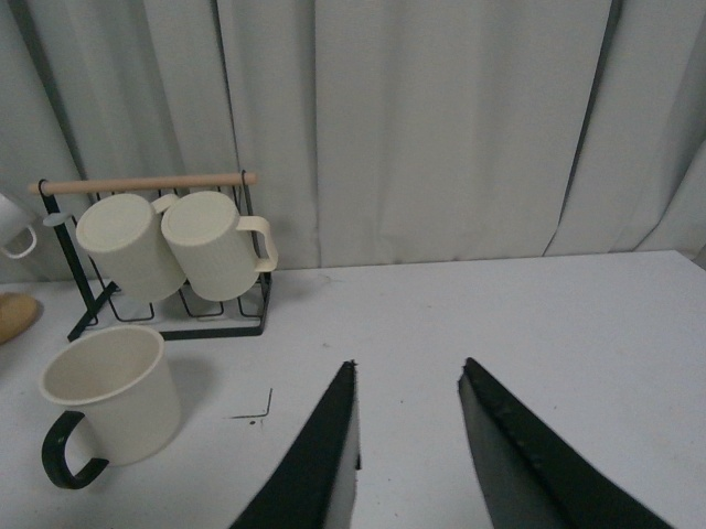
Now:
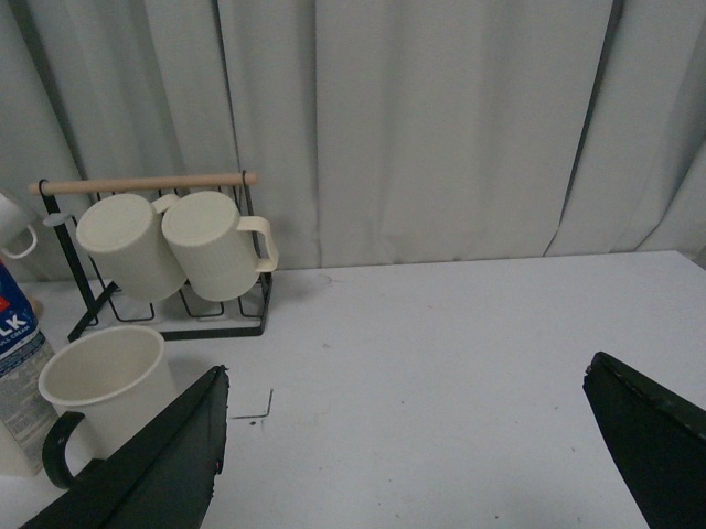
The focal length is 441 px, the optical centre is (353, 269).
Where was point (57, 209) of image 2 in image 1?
[57, 209]
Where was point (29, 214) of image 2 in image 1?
[29, 214]
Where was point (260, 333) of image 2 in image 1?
[260, 333]
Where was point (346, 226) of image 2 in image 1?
[346, 226]
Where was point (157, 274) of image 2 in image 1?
[156, 274]
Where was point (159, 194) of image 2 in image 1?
[159, 194]
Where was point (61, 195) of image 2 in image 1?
[60, 195]
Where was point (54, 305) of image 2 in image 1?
[54, 305]
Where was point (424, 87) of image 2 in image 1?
[423, 87]
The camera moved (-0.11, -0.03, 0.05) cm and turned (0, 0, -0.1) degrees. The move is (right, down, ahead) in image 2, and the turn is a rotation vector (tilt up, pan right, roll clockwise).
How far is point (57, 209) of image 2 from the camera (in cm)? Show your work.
Match in image 1: (57, 209)
Lens distortion: small
Corrected for the turn = (57, 209) rotated by (0, 0, 0.1) degrees = (57, 208)
Parallax in y = 208 - 209 = -1 px, too small to triangulate
Estimated depth ≈ 48.3 cm
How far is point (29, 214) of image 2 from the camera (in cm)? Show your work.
Match in image 1: (29, 214)
Lens distortion: small
Corrected for the turn = (29, 214) rotated by (0, 0, 0.1) degrees = (29, 213)
Parallax in y = 213 - 214 = -1 px, too small to triangulate
Estimated depth ≈ 50.3 cm
